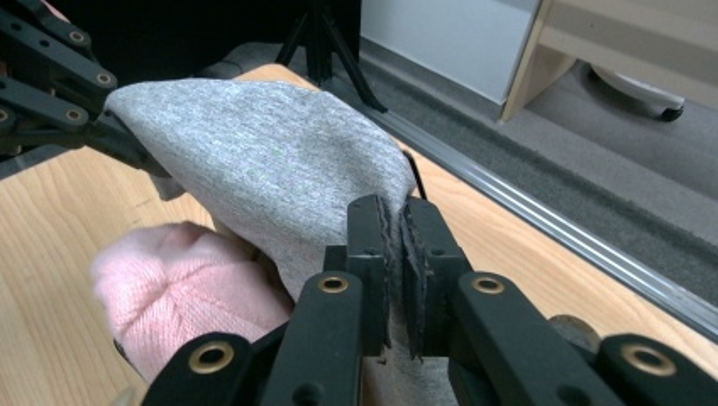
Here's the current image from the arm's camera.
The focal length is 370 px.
Do you think the fabric at 280,159 or the point at 503,203 is closer to the camera? -> The fabric at 280,159.
How much farther than the point at 684,229 is the point at 419,70 from the camera? -> ~46.6 cm.
how about the point at 639,78, is it farther than 71 cm from the camera
(Y/N) -> Y.
